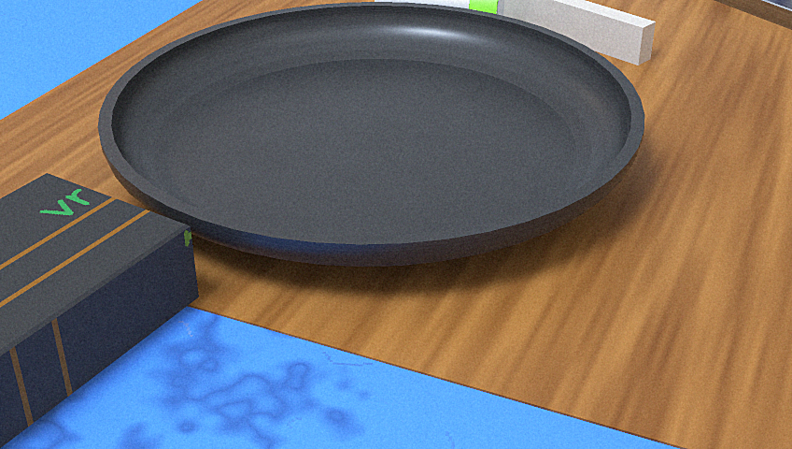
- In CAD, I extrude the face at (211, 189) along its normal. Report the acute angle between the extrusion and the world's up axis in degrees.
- 0°
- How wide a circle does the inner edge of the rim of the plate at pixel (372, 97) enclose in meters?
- 0.17 m
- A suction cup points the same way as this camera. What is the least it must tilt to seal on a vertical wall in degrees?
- 32°
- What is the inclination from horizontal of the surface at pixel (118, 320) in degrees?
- 90°
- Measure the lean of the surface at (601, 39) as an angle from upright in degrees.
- 0°
